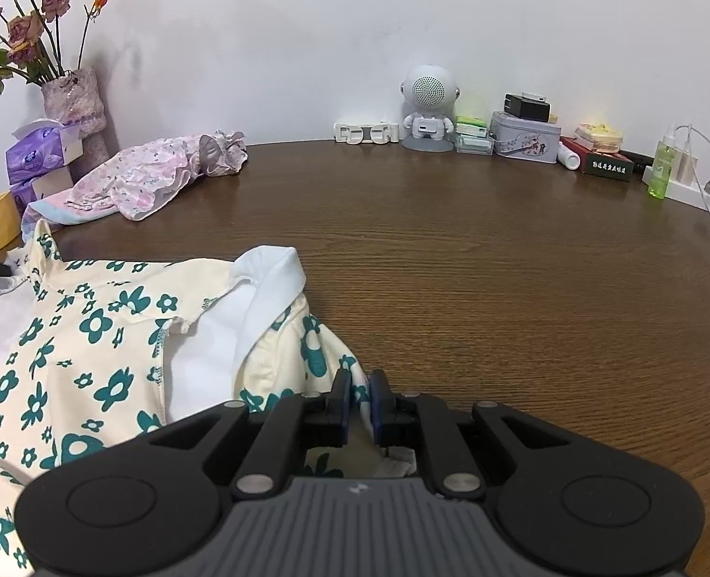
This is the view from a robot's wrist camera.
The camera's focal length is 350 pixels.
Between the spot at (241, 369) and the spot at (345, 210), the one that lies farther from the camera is the spot at (345, 210).
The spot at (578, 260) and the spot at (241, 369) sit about 27 centimetres from each other.
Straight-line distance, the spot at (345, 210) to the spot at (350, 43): 34 centimetres.
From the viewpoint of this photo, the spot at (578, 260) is 25 centimetres away.
